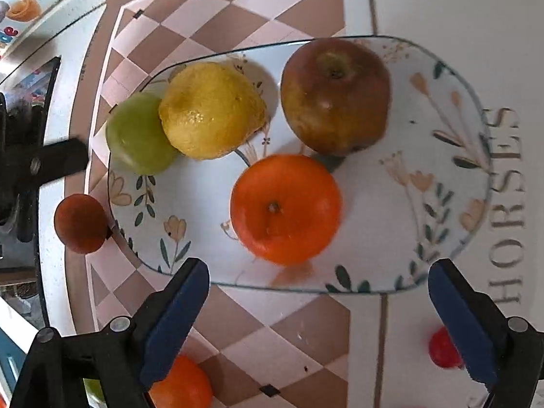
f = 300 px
Of the plate at [415, 192] and the orange at [285, 201], the shallower in depth is the orange.
The segment joining the orange at [285, 201] and the plate at [415, 192] has a length of 85 millimetres.
The orange at [285, 201] is approximately 60 millimetres in width.
